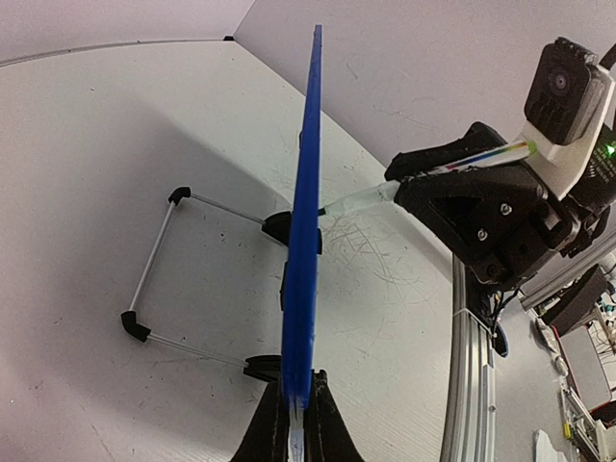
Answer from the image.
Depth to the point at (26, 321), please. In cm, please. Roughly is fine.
approximately 16 centimeters
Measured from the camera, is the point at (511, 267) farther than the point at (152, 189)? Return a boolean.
false
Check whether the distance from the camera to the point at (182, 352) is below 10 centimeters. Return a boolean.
false
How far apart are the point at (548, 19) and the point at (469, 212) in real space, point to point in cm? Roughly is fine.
approximately 67 centimeters
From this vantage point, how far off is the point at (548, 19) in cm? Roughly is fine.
approximately 46 centimeters
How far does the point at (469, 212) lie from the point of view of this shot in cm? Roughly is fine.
approximately 17 centimeters
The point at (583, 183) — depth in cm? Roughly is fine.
approximately 17 centimeters
